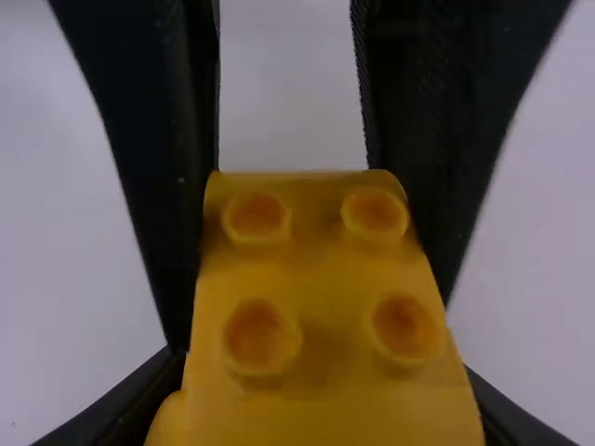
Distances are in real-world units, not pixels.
I'm wondering how far the spot at (x=335, y=17) is from the spot at (x=369, y=101). A rough figure will do. Tell me briefly. -> Just about 186 mm.
What's the distance to the spot at (x=97, y=260) from the camera position? A rough figure will do. Tell me briefly. -> About 124 mm.
How far from the camera would you say the spot at (x=271, y=120) is? A rough figure will do. Tell me briefly. -> Around 170 mm.
Report the depth value at the spot at (x=52, y=338). A rough figure will do. Answer in a sentence. -> I'd say 109 mm.
How much distance separates the camera from the spot at (x=292, y=58)? A rough figure will do. Answer in a sentence. -> The depth is 202 mm.
Which of these two is further from the camera: the spot at (x=335, y=17), the spot at (x=369, y=101)? Answer in a sentence. -> The spot at (x=335, y=17) is further away.
Camera distance of the spot at (x=542, y=404)? A rough figure will do. Tell me briefly. -> Around 99 mm.
